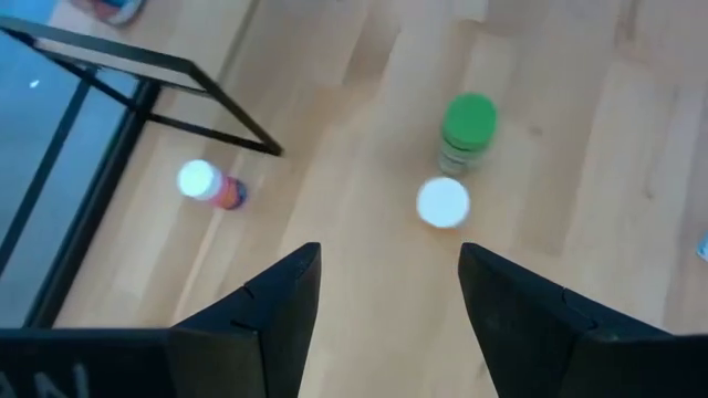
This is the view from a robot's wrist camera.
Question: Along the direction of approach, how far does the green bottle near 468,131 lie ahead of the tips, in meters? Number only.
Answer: 0.212

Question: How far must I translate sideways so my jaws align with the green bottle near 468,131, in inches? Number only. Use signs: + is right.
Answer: 3.3

